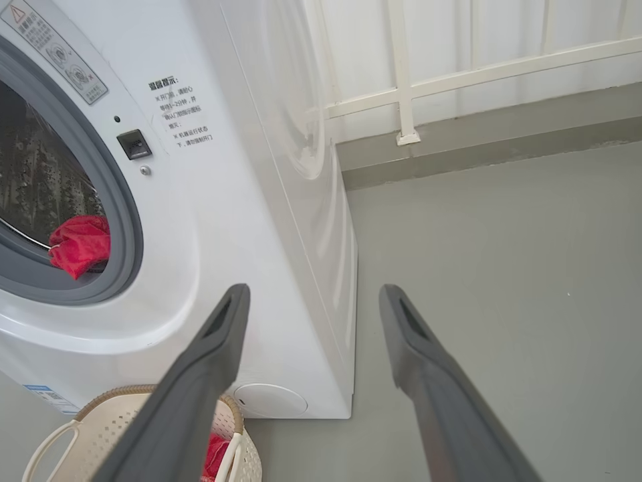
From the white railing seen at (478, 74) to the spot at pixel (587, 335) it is 860 millimetres.
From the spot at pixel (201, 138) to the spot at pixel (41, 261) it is 393 millimetres.
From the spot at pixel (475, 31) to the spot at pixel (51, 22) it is 1119 millimetres.
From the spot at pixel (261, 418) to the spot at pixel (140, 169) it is 416 millimetres.
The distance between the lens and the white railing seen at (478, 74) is 1071 millimetres.
